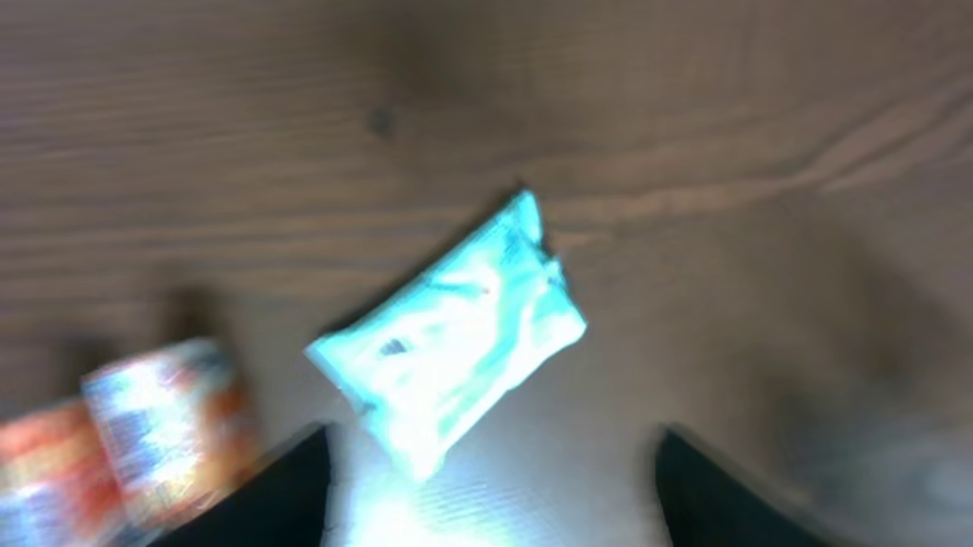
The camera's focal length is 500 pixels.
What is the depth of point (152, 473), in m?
0.19
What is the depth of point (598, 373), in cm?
27.6
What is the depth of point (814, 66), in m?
0.30
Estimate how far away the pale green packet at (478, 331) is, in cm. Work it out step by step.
Physical span ≈ 12.3 cm
Edge pixels: (361, 417), (561, 271)
Span in the image = √((561 − 361)² + (417 − 271)²) = 248 px
Depth = focal length × physical span ÷ span in the image = 500 × 12.3 ÷ 248 = 24.8 cm
